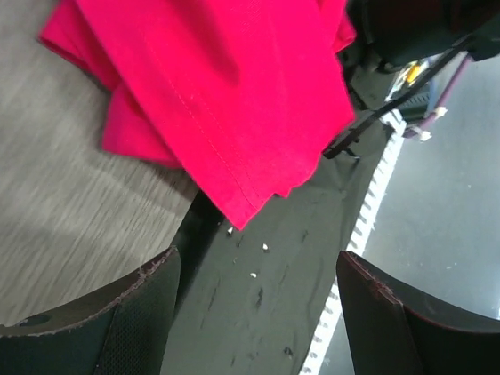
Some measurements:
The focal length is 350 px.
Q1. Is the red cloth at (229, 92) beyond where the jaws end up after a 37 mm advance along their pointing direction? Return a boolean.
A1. True

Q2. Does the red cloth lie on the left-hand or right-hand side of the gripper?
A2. Left.

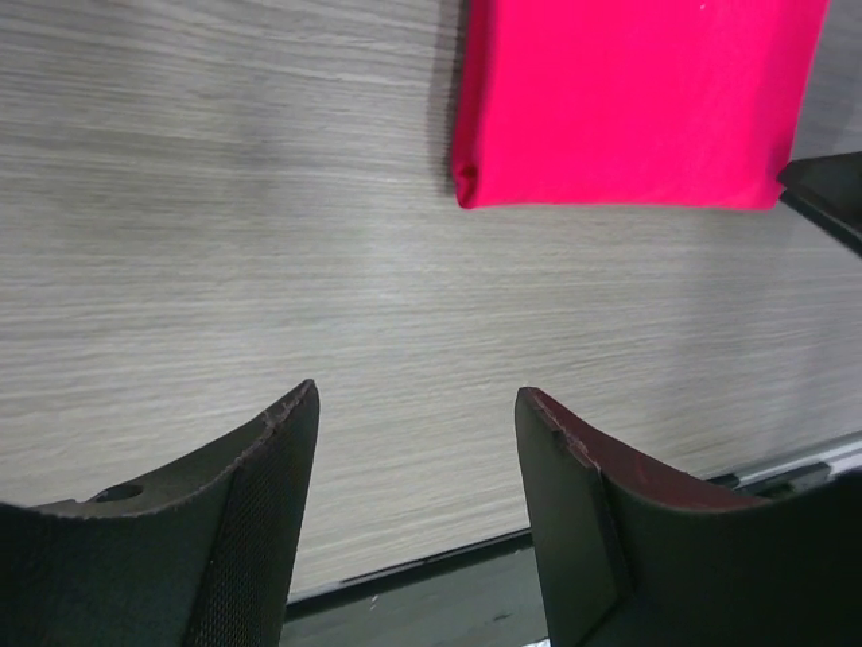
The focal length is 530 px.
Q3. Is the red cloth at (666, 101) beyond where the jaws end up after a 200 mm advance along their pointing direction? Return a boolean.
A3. False

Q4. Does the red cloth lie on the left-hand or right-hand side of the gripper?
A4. Right.

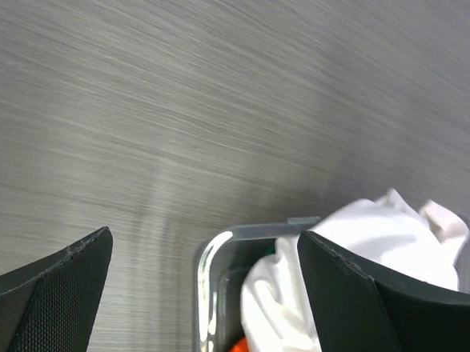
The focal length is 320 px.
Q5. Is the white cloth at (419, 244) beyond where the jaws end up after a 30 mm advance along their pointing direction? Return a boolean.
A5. True

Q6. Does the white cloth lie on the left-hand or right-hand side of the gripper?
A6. Right.

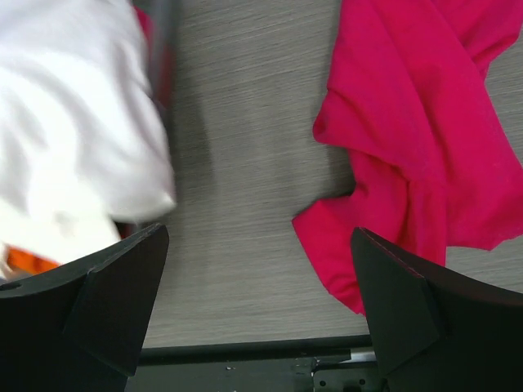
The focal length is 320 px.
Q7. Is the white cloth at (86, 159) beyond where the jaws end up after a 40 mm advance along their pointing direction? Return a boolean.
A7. True

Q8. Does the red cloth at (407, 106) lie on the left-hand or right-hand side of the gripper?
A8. Right.

